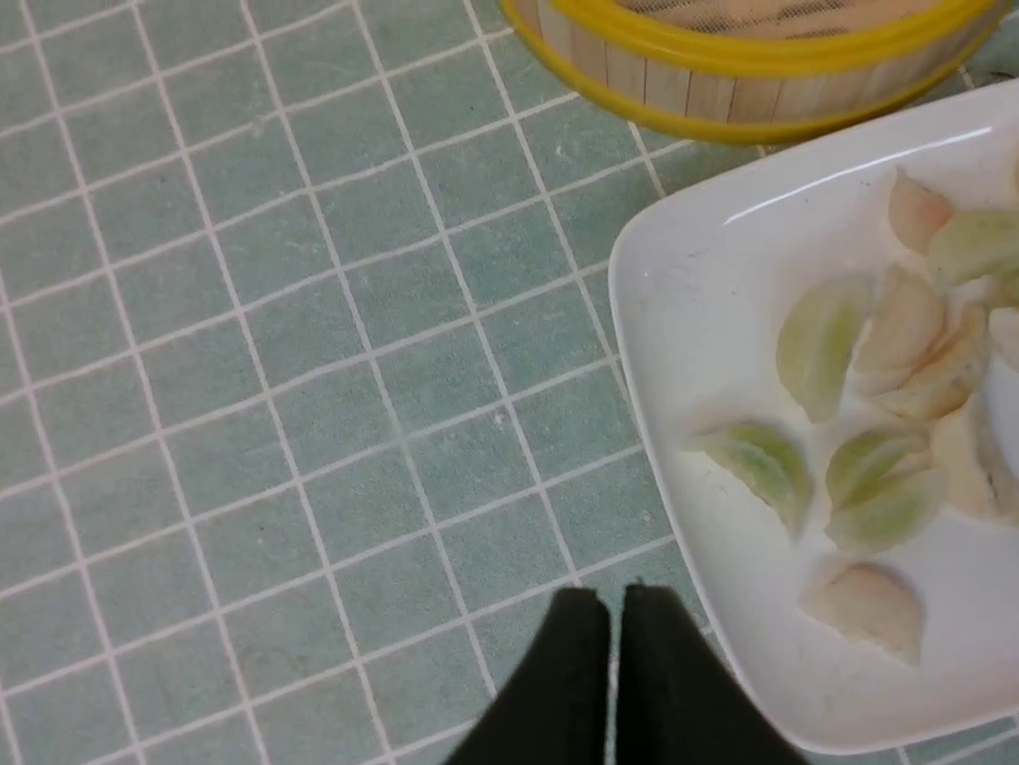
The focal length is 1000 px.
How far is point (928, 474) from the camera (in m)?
0.384
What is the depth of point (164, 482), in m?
0.418
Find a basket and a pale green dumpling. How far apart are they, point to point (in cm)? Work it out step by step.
Basket: at (726, 70), depth ≈ 37.3 cm
Pale green dumpling: at (750, 448), depth ≈ 38.0 cm
Difference across the image ≈ 14.1 cm
Depth difference = 38.0 − 37.3 = 0.7 cm
Total distance = √(difference across the image² + depth difference²) = √(14.1² + 0.7²) = 14.1 cm
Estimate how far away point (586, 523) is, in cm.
40.8
